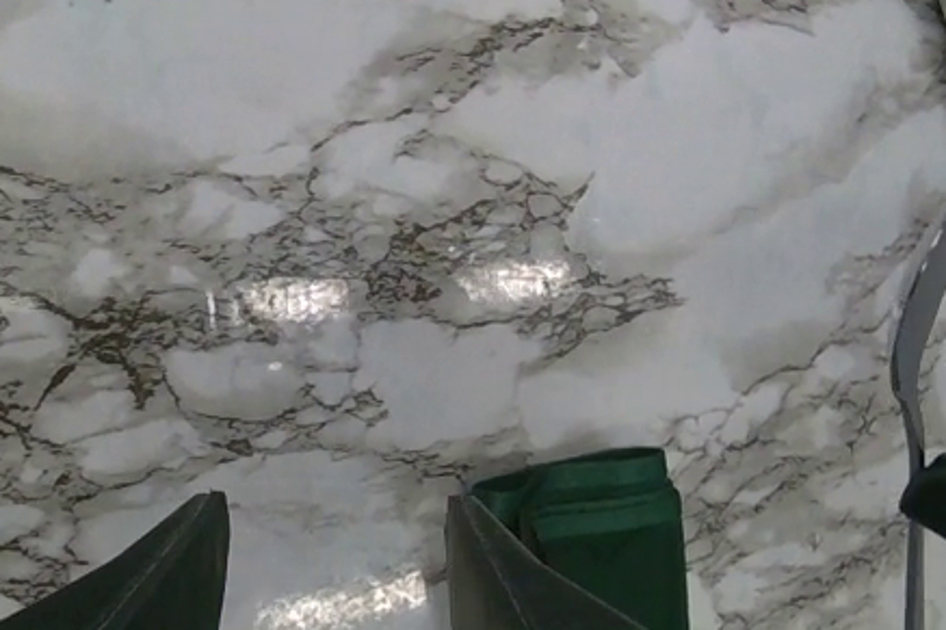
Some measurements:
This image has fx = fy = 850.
**Question:** Side offset from my fingertips to the marble seen at (102, 200)?
1. right: 0.067 m
2. left: 0.067 m
**Answer:** 2

**Question:** Looking down the gripper's axis, how far ahead of the tips is the marble seen at (102, 200)?
1. 0.111 m
2. 0.193 m
3. 0.064 m
**Answer:** 1

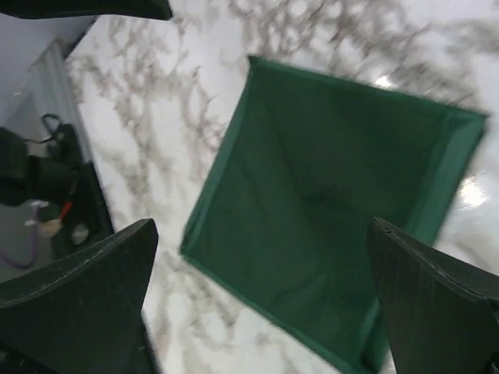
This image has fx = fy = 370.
**Question:** Side offset from my fingertips to the marble seen at (470, 30)?
1. left: 0.171 m
2. right: 0.171 m
**Answer:** 2

**Question:** Looking down the gripper's axis, how far ahead of the tips is the marble seen at (470, 30)?
1. 0.208 m
2. 0.066 m
3. 0.118 m
**Answer:** 1

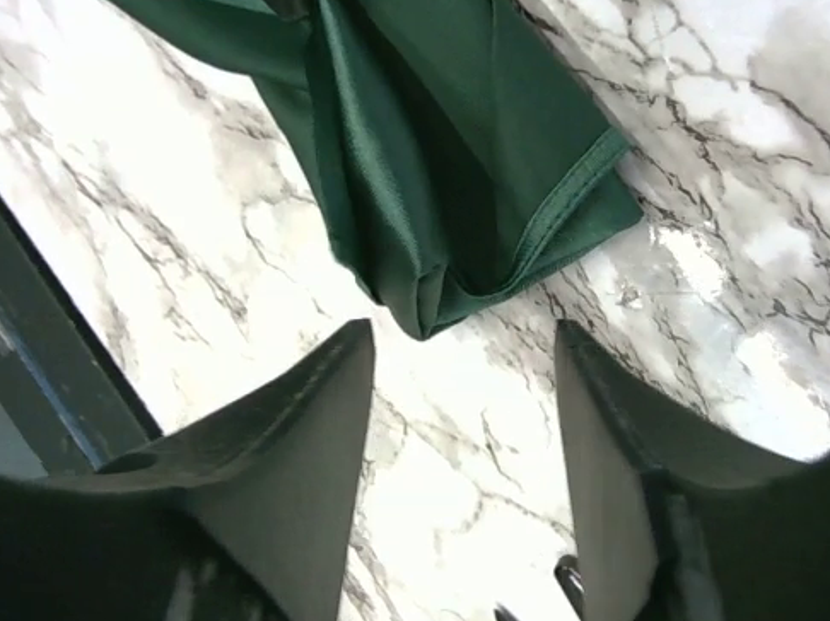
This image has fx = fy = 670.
**Question:** Side offset from my fingertips to the marble seen at (794, 12)?
1. right: 0.081 m
2. left: 0.081 m
**Answer:** 1

**Question:** Looking down the gripper's axis, how far ahead of the tips is the marble seen at (794, 12)?
1. 0.121 m
2. 0.021 m
3. 0.067 m
4. 0.037 m
**Answer:** 3

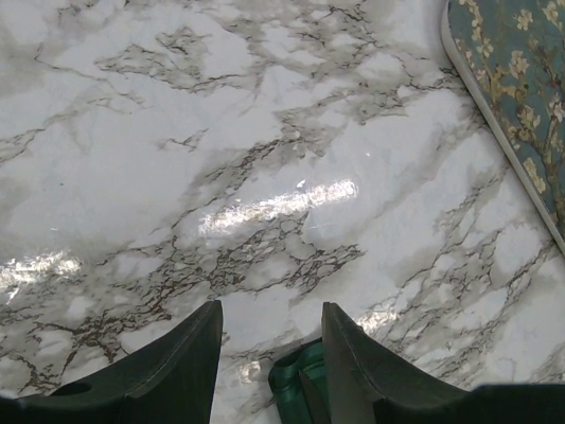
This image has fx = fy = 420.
**Question:** Looking down the gripper's axis, how far ahead of the tips is the marble seen at (278, 158)?
1. 0.351 m
2. 0.164 m
**Answer:** 2

